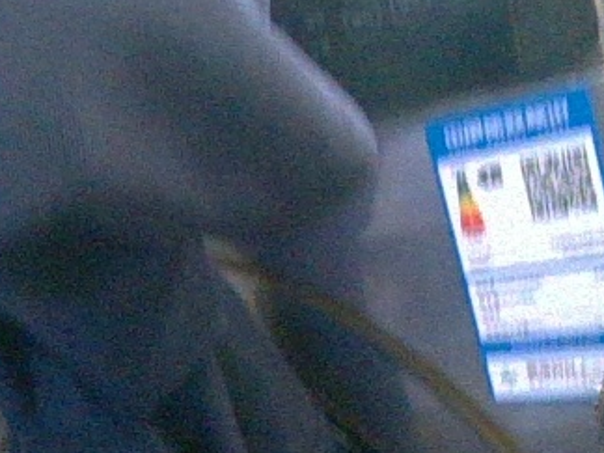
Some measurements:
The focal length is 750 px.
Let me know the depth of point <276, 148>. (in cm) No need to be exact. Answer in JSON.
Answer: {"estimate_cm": 18}
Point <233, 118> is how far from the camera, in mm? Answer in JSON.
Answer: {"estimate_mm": 172}
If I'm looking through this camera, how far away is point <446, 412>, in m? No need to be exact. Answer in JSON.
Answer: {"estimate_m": 0.36}
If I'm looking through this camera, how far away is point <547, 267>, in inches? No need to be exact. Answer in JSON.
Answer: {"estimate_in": 13}
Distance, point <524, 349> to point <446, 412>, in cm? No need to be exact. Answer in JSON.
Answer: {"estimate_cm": 5}
